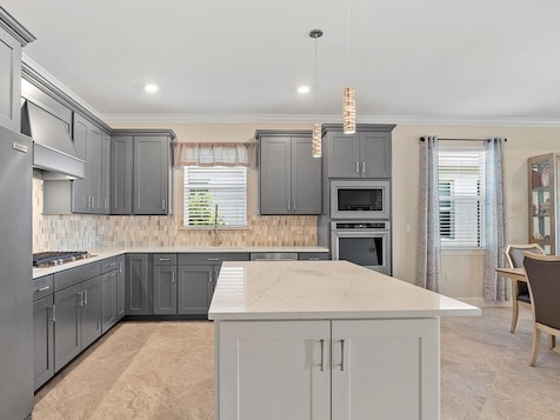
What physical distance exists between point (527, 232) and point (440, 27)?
3.99 m

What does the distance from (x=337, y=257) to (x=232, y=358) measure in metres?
3.37

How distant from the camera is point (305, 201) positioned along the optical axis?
4998 mm

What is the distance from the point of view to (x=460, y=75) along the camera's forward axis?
160 inches

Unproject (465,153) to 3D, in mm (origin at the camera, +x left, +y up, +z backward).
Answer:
(-2633, 805, -5705)

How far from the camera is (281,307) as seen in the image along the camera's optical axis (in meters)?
1.55

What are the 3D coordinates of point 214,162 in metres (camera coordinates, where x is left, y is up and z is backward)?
(0.91, 0.64, -5.11)

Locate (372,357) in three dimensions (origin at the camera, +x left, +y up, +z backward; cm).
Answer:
(-37, -60, -156)

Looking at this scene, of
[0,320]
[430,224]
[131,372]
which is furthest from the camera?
[430,224]

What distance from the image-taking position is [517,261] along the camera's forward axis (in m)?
4.33

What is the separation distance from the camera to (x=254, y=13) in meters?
2.72

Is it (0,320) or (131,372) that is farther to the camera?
(131,372)

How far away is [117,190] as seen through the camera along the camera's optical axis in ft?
15.3

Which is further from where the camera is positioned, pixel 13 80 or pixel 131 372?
pixel 131 372

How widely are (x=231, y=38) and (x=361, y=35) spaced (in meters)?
1.05

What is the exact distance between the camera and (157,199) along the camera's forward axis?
186 inches

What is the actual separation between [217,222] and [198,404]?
2915 millimetres

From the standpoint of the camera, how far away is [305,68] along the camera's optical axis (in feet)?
12.2

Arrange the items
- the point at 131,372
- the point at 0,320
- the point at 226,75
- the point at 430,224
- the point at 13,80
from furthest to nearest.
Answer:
the point at 430,224
the point at 226,75
the point at 131,372
the point at 13,80
the point at 0,320

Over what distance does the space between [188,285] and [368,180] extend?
8.55 ft

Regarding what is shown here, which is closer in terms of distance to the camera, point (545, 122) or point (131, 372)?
point (131, 372)

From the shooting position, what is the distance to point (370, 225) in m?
4.83

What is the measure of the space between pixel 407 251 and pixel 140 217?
12.4 feet
